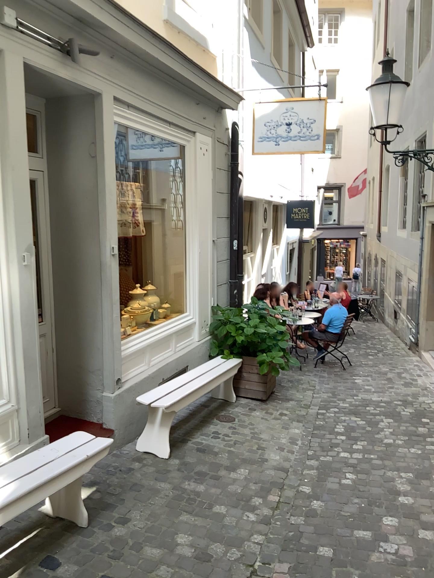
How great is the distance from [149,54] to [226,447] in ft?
10.6

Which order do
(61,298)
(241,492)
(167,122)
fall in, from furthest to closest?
(167,122) > (61,298) > (241,492)

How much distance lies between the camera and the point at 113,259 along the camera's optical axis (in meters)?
3.74

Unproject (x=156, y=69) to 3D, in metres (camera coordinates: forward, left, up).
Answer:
(4.21, 0.54, 1.90)

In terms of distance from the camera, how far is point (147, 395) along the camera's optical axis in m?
3.84

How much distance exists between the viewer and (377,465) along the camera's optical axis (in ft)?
12.5

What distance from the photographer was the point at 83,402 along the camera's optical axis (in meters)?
3.91

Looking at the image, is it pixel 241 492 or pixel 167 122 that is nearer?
pixel 241 492

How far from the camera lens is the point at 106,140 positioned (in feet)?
11.7

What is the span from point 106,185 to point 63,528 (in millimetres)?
2292

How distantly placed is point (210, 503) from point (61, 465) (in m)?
1.09

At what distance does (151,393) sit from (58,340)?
34.3 inches

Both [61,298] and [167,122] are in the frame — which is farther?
[167,122]

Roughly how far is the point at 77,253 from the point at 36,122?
3.36 feet

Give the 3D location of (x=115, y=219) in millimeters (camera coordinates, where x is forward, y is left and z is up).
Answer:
(4465, 948, 632)

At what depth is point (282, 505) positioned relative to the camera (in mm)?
3150

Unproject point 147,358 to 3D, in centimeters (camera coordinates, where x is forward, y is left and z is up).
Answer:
(437, 64, -65)

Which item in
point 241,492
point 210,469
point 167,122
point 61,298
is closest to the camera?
point 241,492

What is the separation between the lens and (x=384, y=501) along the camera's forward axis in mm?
3225

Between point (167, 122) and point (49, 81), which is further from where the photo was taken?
point (167, 122)

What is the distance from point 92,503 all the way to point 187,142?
3486 millimetres

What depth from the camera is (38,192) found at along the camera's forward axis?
3779 mm

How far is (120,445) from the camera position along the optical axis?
151 inches
